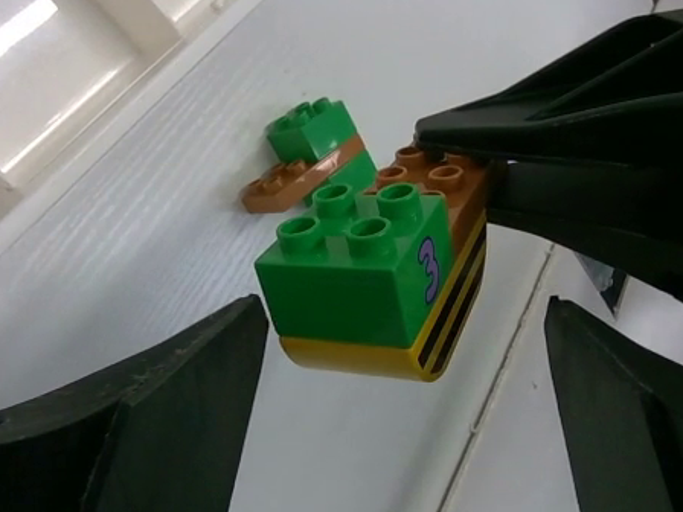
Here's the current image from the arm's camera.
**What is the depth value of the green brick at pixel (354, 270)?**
The depth is 0.112 m.

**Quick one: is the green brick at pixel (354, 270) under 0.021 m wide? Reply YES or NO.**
NO.

